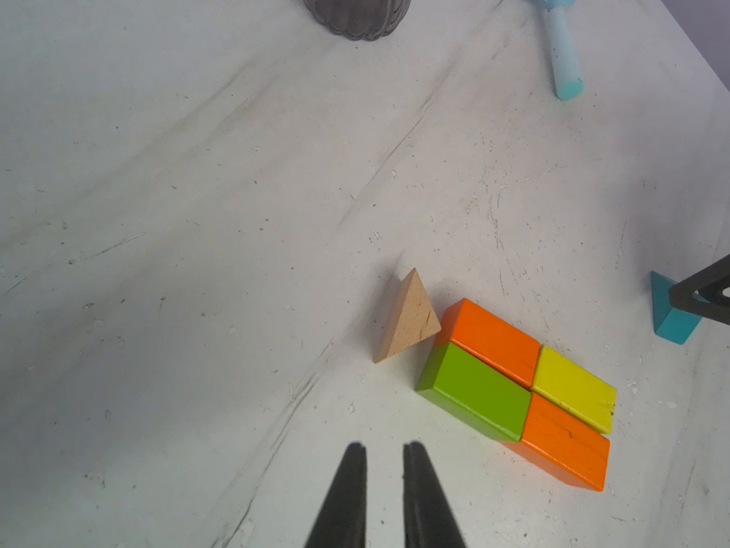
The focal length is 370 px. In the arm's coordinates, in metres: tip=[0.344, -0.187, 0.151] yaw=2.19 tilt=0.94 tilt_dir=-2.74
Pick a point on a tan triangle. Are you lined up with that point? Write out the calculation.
Tan triangle: pixel (415, 323)
Where the gripper would land if it went straight down: (326, 451)
Gap right in the picture ~ 0.045 m
Gap up in the picture ~ 0.065 m
Picture right, in the arm's axes = (cos(yaw), sin(yaw)) = (cos(2.19), sin(2.19)) = (-0.580, 0.814)
Picture up, in the arm's axes = (-sin(yaw), cos(yaw)) = (-0.814, -0.580)
Move = gap right * picture right + gap up * picture up = 0.045 * (-0.580, 0.814) + 0.065 * (-0.814, -0.580) = (-0.079, -0.001) m
Target = tip + move = (0.344, -0.187) + (-0.079, -0.001) = (0.265, -0.188) m
Distance to move = sqrt((-0.079)**2 + (-0.001)**2) = 0.079 m
Lined up (within 0.02 m)? 0.079 >= 0.02, so no
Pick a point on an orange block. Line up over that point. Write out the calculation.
Orange block: pixel (472, 327)
Where the gripper would land if it went straight down: (326, 451)
Gap right in the picture ~ 0.084 m
Gap up in the picture ~ 0.066 m
Picture right, in the arm's axes = (cos(yaw), sin(yaw)) = (cos(2.19), sin(2.19)) = (-0.580, 0.814)
Picture up, in the arm's axes = (-sin(yaw), cos(yaw)) = (-0.814, -0.580)
Move = gap right * picture right + gap up * picture up = 0.084 * (-0.580, 0.814) + 0.066 * (-0.814, -0.580) = (-0.102, 0.030) m
Target = tip + move = (0.344, -0.187) + (-0.102, 0.030) = (0.242, -0.157) m
Distance to move = sqrt((-0.102)**2 + 0.030**2) = 0.106 m
Lined up before the move (within 0.02 m)? 0.106 >= 0.02, so no
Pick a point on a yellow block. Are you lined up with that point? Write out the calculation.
Yellow block: pixel (562, 381)
Where the gripper would land if it went straight down: (326, 451)
Gap right in the picture ~ 0.147 m
Gap up in the picture ~ 0.037 m
Picture right, in the arm's axes = (cos(yaw), sin(yaw)) = (cos(2.19), sin(2.19)) = (-0.580, 0.814)
Picture up, in the arm's axes = (-sin(yaw), cos(yaw)) = (-0.814, -0.580)
Move = gap right * picture right + gap up * picture up = 0.147 * (-0.580, 0.814) + 0.037 * (-0.814, -0.580) = (-0.115, 0.098) m
Target = tip + move = (0.344, -0.187) + (-0.115, 0.098) = (0.229, -0.089) m
Distance to move = sqrt((-0.115)**2 + 0.098**2) = 0.151 m
Lined up (within 0.02 m)? 0.151 >= 0.02, so no
